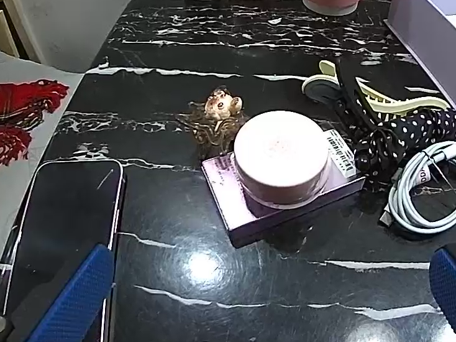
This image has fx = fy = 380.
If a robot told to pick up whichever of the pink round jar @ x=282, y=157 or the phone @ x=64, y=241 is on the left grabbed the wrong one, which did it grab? the pink round jar
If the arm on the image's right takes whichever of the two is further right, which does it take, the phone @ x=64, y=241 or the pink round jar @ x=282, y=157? the pink round jar
